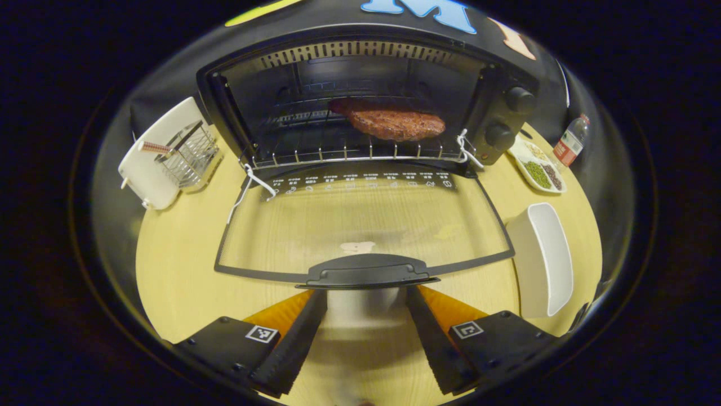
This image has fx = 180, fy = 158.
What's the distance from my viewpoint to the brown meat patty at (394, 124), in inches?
6.0in.

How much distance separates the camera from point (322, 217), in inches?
7.7in.

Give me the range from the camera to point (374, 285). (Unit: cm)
12.1cm.

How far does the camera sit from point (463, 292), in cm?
14.6cm.

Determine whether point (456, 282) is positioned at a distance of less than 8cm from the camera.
Nope.

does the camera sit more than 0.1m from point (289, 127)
Yep.

